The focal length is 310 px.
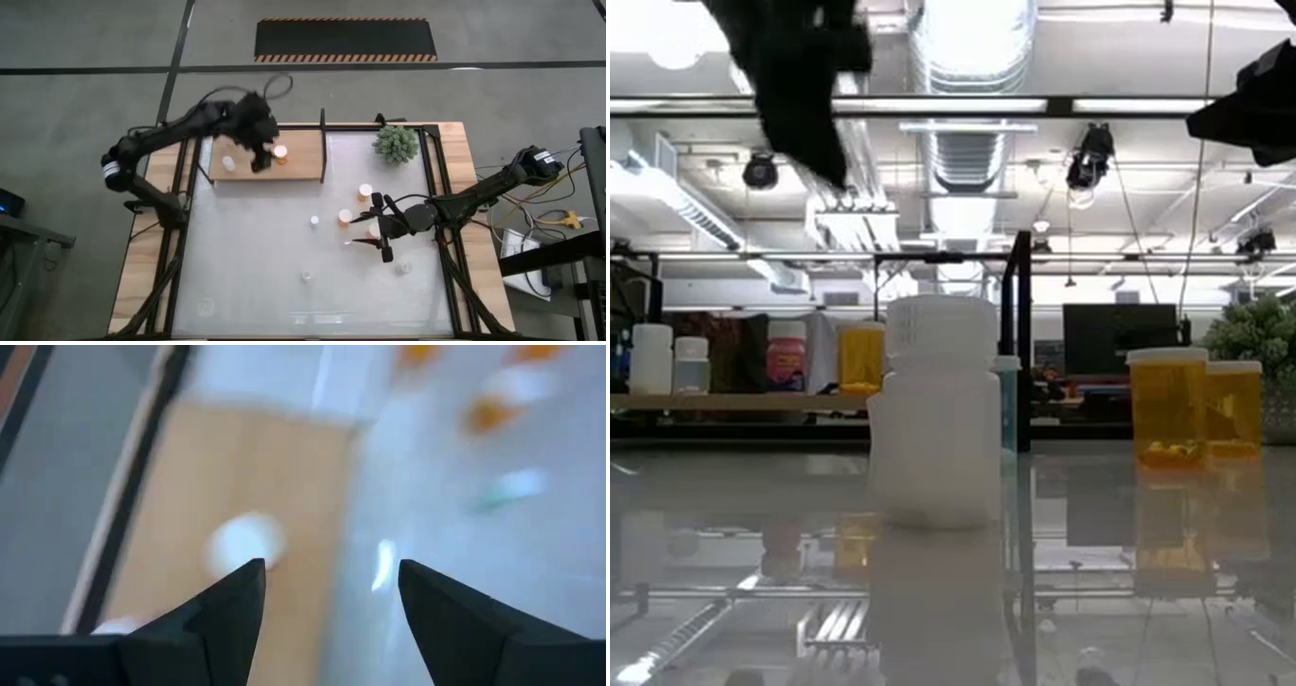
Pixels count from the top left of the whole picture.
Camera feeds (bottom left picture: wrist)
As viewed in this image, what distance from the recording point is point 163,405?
1.280 ft

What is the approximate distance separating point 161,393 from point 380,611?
1.244 ft

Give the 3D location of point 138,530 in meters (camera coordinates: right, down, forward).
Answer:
(-0.170, 0.013, 0.311)

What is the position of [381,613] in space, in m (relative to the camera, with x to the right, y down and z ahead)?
(0.083, 0.104, 0.337)

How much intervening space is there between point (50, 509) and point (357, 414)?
15.51 inches

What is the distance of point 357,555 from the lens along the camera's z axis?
1.155 ft

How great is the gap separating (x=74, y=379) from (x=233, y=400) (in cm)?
22.0

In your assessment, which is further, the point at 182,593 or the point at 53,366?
the point at 53,366

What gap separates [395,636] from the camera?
1.087 feet

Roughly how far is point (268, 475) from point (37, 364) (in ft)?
1.241

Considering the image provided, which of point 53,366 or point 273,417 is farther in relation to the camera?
point 53,366

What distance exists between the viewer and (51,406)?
40.0 centimetres

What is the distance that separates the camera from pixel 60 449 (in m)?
0.385

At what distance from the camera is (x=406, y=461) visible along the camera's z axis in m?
0.375

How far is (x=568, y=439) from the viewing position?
1.235ft

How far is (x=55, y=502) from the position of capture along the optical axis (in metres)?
0.370

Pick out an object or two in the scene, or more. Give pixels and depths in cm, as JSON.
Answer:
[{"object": "white cap", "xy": [247, 543], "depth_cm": 23.9}]
